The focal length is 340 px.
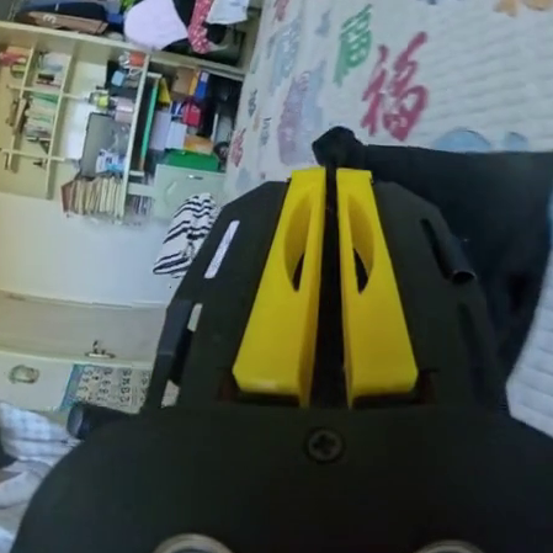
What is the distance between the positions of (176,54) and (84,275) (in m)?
1.778

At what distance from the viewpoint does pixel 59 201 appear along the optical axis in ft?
7.618

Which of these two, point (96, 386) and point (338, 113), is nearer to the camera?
point (338, 113)

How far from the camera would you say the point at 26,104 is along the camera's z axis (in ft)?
6.370

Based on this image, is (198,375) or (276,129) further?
(276,129)

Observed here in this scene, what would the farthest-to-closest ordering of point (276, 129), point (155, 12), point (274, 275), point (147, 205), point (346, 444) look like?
point (147, 205)
point (155, 12)
point (276, 129)
point (274, 275)
point (346, 444)

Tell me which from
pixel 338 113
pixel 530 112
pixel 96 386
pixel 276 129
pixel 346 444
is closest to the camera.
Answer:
pixel 346 444

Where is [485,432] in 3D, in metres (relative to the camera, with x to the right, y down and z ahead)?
(0.033, 0.029, 0.050)

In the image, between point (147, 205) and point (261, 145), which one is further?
point (147, 205)

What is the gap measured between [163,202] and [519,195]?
2224 mm

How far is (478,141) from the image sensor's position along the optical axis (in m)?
0.197

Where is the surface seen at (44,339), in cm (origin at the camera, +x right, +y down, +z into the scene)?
(-154.3, 50.3, 210.7)

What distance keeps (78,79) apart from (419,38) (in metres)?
2.692

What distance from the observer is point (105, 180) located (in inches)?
79.73

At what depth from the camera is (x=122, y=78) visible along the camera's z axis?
1.965 meters

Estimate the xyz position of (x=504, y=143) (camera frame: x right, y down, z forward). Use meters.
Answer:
(0.146, -0.078, 0.177)

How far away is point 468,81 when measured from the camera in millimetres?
196

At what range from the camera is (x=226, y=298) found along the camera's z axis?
0.080 metres

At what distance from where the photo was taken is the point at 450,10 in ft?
0.649

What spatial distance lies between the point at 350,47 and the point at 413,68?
0.465 feet

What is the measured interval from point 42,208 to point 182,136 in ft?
4.017

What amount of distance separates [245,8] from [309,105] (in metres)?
0.931

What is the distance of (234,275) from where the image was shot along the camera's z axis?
84mm
